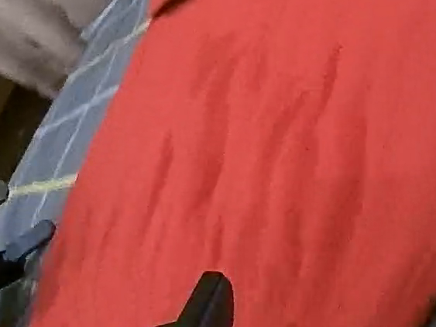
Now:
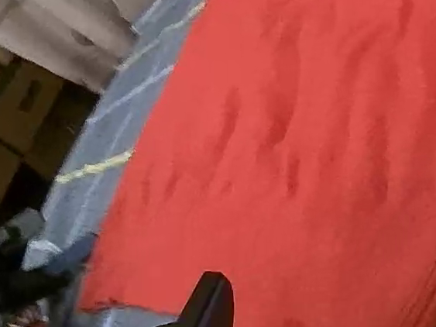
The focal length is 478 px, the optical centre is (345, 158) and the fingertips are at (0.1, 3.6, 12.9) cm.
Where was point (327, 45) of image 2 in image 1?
[257, 102]
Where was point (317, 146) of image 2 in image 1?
[241, 216]
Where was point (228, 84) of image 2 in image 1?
[165, 123]
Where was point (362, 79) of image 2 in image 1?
[285, 148]
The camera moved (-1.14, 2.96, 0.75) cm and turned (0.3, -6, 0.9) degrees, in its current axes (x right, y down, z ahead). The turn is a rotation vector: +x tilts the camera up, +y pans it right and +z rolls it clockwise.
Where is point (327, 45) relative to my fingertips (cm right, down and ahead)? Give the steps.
In image 1: (257, 102)
Lens distortion: small
Corrected for the turn = (257, 102) rotated by (-0.3, 6, -0.9) degrees = (307, 106)
Parallax in y = 106 - 45 = 61 px
Pixels from centre = 106 - 158 = -52 px
Depth = (focal length * move down - pixels from centre * move ahead) / parallax = (478 * 2.96 - (-52) * 0.75) / 61 = (1414.88 - (-39)) / 61 = 1453.88 / 61 = 23.8 cm
Right of the camera = (x - centre x) * depth / focal length = (327 - 345) * 23.8 / 478 = -0.9 cm
Down from the camera = (y - centre y) * depth / focal length = (45 - 158) * 23.8 / 478 = -5.6 cm
From the fingertips = (right, down, depth) - fingertips = (-0.9, -5.6, 23.8) - (0.1, 3.6, 12.9) = (-1.0, -9.2, 10.9) cm
Between the fingers? no
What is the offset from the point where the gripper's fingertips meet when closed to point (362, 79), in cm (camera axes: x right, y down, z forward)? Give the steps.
In image 1: (285, 148)
Lens distortion: small
Corrected for the turn = (285, 148) rotated by (-0.3, 6, -0.9) degrees = (335, 151)
Parallax in y = 151 - 79 = 72 px
Pixels from centre = 151 - 158 = -7 px
Depth = (focal length * move down - pixels from centre * move ahead) / parallax = (478 * 2.96 - (-7) * 0.75) / 72 = (1414.88 - (-5.25)) / 72 = 1420.13 / 72 = 19.7 cm
Right of the camera = (x - centre x) * depth / focal length = (362 - 345) * 19.7 / 478 = 0.7 cm
Down from the camera = (y - centre y) * depth / focal length = (79 - 158) * 19.7 / 478 = -3.3 cm
From the fingertips = (right, down, depth) - fingertips = (0.7, -3.3, 19.7) - (0.1, 3.6, 12.9) = (0.6, -6.9, 6.8) cm
Between the fingers? no
